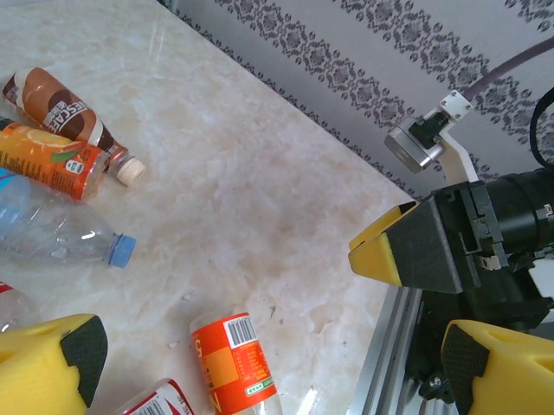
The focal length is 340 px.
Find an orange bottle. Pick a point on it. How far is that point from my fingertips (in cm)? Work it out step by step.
Where the fingertips would meet: at (274, 334), depth: about 9.4 cm
Orange bottle: at (232, 362), depth: about 29.0 cm
Forward = object depth - fingertip depth = 29.0 - 9.4 = 19.6 cm
Right of the fingertips: about -3.4 cm
Down from the fingertips: about 9.6 cm
Distance = sqrt(forward^2 + right^2 + down^2) = sqrt(19.6^2 + (-3.4)^2 + 9.6^2) = 22.1 cm
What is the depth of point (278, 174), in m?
0.538
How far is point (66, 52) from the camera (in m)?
0.495
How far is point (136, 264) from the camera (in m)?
0.363
